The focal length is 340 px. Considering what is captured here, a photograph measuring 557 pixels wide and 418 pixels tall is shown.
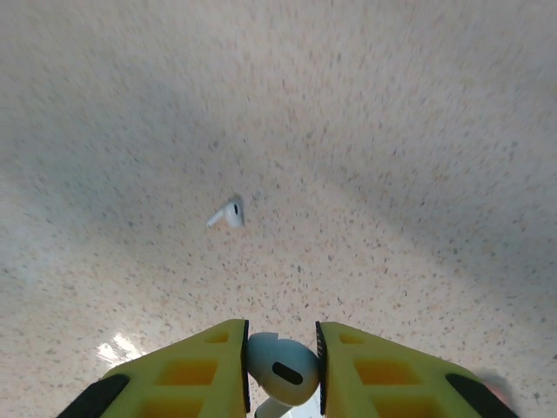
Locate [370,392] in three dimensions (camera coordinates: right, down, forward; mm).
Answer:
(15, 30, 57)

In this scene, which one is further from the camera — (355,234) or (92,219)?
(92,219)

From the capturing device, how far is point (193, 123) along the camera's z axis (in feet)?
1.056

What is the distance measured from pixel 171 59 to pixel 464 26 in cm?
28.3

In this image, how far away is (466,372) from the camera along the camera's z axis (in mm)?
63

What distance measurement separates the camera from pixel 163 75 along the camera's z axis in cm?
33.9

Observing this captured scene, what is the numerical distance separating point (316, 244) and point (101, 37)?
1.037 feet

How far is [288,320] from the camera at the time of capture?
270 mm

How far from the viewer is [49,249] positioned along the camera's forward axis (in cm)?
30.8

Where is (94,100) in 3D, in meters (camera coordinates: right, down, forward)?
(-0.187, -0.113, 0.341)

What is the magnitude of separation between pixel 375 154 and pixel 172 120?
191 mm

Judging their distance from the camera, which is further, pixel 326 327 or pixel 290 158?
pixel 290 158

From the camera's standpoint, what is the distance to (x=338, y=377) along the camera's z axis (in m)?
0.061

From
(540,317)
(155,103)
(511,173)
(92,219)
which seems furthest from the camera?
(155,103)

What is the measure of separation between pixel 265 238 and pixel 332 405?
8.83 inches

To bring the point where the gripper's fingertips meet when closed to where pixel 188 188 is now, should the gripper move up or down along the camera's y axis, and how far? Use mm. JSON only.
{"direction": "up", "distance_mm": 56}

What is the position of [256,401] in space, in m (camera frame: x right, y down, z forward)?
(-0.018, 0.143, 0.256)

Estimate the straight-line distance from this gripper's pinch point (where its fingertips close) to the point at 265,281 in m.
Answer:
0.188

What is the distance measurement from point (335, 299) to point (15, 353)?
276 millimetres

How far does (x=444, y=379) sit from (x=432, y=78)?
1.006ft

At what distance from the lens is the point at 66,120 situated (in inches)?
13.37

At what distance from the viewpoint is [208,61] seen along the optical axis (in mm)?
337

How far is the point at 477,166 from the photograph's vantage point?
0.281m

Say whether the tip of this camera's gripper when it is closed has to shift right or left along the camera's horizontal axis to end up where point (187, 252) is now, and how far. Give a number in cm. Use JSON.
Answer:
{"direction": "left", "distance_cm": 8.1}

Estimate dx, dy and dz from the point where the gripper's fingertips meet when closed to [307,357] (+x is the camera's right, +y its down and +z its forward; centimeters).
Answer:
(0.6, 0.2, -0.8)

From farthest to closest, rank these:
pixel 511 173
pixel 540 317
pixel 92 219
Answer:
pixel 92 219, pixel 511 173, pixel 540 317

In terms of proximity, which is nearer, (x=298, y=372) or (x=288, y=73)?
(x=298, y=372)
